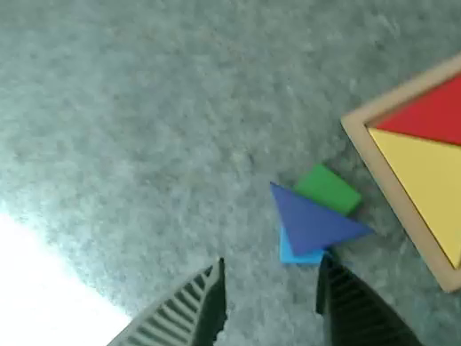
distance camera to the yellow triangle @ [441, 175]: 23 cm
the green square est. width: 2 cm
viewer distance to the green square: 24 cm
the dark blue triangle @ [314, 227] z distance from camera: 23 cm
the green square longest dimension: 4 cm
